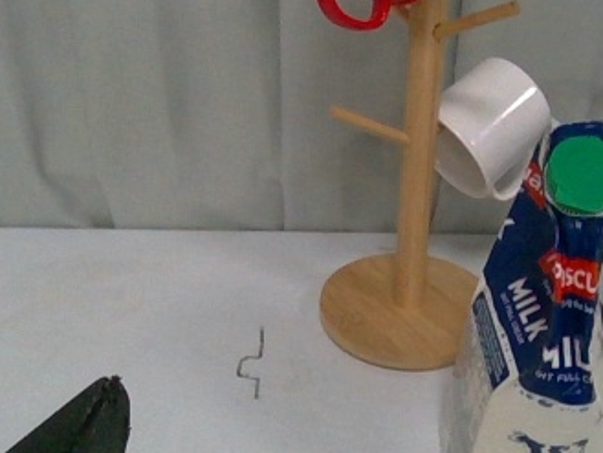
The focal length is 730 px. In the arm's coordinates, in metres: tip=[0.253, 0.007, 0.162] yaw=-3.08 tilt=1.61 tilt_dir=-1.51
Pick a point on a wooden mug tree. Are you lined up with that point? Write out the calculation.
Wooden mug tree: pixel (393, 307)
Going straight down, the gripper lands: below the picture
Offset right in the picture ~ 0.034 m
Offset up in the picture ~ 0.355 m
Picture right, in the arm's axes = (cos(yaw), sin(yaw)) = (cos(-3.08), sin(-3.08)) = (-0.998, -0.062)
Picture up, in the arm's axes = (-sin(yaw), cos(yaw)) = (0.062, -0.998)
Move = offset right * picture right + offset up * picture up = 0.034 * (-0.998, -0.062) + 0.355 * (0.062, -0.998) = (-0.012, -0.356) m
Target = tip + move = (0.253, 0.007) + (-0.012, -0.356) = (0.241, -0.349) m
Length of the move = sqrt((-0.012)**2 + (-0.356)**2) = 0.356 m
Lined up (within 0.02 m)? 0.356 >= 0.02, so no
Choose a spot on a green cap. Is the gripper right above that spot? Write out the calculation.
Green cap: pixel (585, 165)
Going straight down, the gripper lands: below the picture
Offset right in the picture ~ 0.088 m
Offset up in the picture ~ 0.190 m
Picture right, in the arm's axes = (cos(yaw), sin(yaw)) = (cos(-3.08), sin(-3.08)) = (-0.998, -0.062)
Picture up, in the arm's axes = (-sin(yaw), cos(yaw)) = (0.062, -0.998)
Move = offset right * picture right + offset up * picture up = 0.088 * (-0.998, -0.062) + 0.190 * (0.062, -0.998) = (-0.076, -0.195) m
Target = tip + move = (0.253, 0.007) + (-0.076, -0.195) = (0.177, -0.188) m
Length of the move = sqrt((-0.076)**2 + (-0.195)**2) = 0.209 m
Lined up (within 0.02 m)? 0.209 >= 0.02, so no
